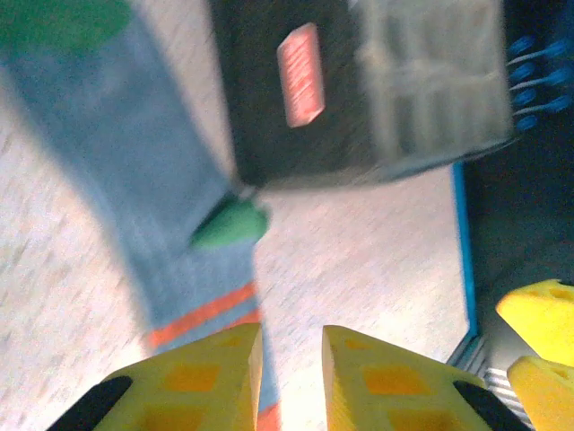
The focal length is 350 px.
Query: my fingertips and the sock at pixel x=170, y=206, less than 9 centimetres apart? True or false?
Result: False
